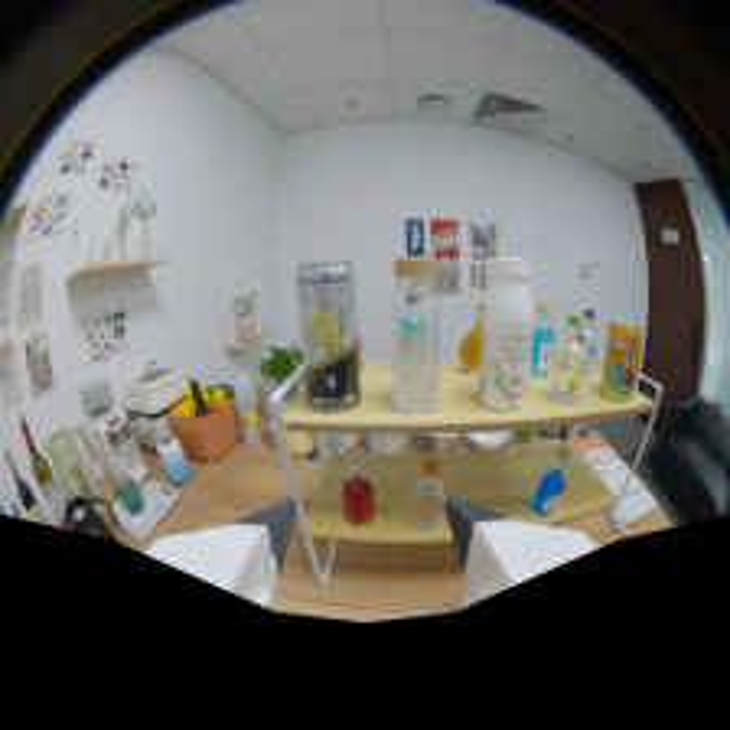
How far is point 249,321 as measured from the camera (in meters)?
1.42

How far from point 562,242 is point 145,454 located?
2.82 meters

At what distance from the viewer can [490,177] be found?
1632 millimetres

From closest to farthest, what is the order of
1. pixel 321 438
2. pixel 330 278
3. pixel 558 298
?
1. pixel 330 278
2. pixel 321 438
3. pixel 558 298

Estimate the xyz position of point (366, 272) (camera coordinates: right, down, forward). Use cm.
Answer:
(1.0, -68.4, 197.2)

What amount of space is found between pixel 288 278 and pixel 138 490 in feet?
6.12

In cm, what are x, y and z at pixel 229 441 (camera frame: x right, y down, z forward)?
(-39.9, 22.0, 75.4)

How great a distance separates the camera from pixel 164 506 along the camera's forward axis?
47.9 cm

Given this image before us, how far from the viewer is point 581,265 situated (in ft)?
5.66

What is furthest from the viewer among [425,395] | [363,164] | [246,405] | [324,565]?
[363,164]

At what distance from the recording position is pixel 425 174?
169.7 cm

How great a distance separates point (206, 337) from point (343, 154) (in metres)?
1.66

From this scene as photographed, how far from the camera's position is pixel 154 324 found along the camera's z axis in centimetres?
84.9

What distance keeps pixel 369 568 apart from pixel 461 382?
35.4 centimetres

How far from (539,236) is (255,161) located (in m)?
2.12

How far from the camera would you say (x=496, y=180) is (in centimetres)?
163.2

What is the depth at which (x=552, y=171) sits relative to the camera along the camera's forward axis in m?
1.50

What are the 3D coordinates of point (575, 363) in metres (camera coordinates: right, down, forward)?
(0.221, -0.004, 0.240)

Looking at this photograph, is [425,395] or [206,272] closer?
[425,395]

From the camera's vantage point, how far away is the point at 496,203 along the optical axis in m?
1.70

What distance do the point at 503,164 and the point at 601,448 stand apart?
209.0cm

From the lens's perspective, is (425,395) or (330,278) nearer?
(330,278)
